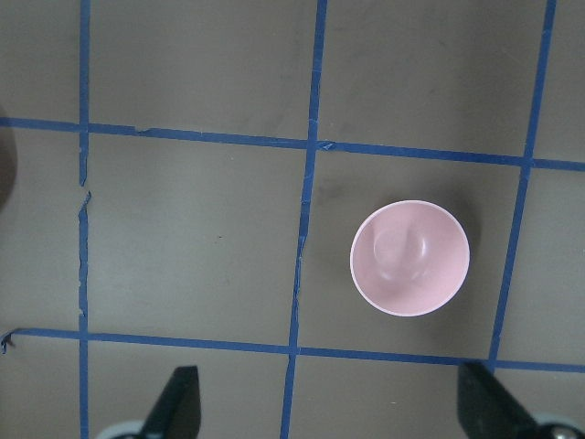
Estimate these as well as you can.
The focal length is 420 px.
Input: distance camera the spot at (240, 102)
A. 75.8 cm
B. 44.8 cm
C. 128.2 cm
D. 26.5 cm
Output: B
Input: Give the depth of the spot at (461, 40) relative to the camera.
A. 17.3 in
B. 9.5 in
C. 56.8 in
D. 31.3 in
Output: A
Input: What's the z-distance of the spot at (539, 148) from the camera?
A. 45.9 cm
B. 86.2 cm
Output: A
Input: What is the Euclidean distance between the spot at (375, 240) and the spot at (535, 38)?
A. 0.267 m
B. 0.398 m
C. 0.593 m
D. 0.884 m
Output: A
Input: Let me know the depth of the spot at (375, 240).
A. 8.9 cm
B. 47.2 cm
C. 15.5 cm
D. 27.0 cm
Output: B
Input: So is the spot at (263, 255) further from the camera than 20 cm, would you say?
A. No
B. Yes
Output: B
